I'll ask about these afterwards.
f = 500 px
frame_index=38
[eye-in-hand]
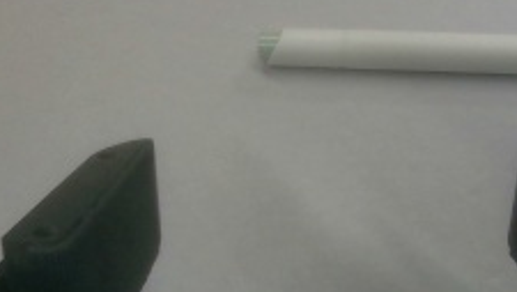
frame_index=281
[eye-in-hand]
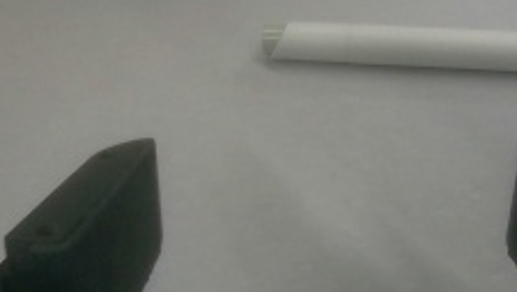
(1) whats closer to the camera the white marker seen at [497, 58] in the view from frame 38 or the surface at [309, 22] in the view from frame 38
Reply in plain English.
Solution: The white marker seen at [497, 58] in the view from frame 38 is nearer.
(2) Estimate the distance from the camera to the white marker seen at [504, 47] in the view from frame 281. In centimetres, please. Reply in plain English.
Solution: Approximately 15.0 cm.
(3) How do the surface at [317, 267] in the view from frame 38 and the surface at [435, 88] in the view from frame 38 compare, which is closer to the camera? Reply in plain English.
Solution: That's the surface at [317, 267] in the view from frame 38.
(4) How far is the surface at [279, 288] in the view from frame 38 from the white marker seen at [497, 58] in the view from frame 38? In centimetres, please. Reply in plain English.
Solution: Estimated: 9.6 cm.
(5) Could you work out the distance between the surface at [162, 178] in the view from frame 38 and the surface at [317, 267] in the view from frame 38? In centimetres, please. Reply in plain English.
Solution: Looks like 5.5 cm.
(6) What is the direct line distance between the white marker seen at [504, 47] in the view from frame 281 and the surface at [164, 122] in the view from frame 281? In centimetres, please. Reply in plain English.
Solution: 11.0 cm
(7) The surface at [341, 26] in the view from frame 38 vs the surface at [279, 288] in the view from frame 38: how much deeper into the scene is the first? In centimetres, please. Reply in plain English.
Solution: Looks like 4.5 cm.
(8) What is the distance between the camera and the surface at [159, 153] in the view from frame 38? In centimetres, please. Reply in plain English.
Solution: Roughly 16.0 cm.
